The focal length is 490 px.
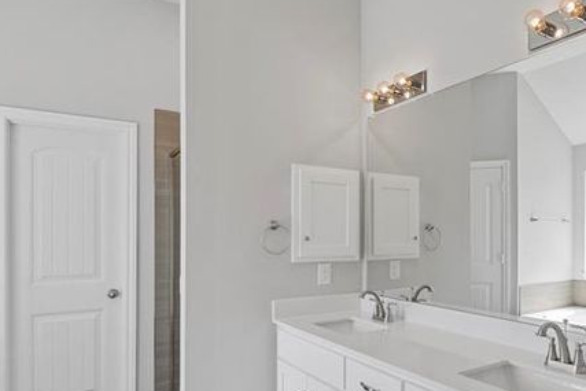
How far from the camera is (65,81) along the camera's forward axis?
3.63 m

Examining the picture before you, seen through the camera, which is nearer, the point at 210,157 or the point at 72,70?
the point at 210,157

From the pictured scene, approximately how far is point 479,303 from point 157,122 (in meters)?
2.68

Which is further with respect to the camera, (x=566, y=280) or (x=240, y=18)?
(x=240, y=18)

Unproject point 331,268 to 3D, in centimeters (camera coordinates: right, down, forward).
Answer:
(24, 42, 276)

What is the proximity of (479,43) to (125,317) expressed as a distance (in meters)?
2.86

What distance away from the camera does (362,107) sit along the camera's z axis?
2.93 m

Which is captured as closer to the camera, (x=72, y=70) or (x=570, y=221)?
(x=570, y=221)

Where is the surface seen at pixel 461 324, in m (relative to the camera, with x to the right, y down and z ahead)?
(0.76, 0.58, 2.04)

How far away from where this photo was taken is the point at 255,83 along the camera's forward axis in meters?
2.67

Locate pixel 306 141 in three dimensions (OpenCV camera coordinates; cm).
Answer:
(11, -28, 277)

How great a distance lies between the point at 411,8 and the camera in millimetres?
2550

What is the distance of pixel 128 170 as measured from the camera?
3705 millimetres

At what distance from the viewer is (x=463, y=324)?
6.66ft

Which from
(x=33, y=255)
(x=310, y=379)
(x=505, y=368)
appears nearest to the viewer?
(x=505, y=368)

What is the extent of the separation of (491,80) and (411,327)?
1208mm

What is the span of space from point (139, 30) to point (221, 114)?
1.60 meters

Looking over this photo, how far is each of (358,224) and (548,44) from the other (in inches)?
56.4

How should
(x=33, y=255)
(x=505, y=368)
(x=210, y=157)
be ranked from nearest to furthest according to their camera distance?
(x=505, y=368)
(x=210, y=157)
(x=33, y=255)

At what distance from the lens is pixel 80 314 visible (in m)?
3.57

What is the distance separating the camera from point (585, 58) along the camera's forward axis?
5.08 feet

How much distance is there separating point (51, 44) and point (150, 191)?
3.46ft

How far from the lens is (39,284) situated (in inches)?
138
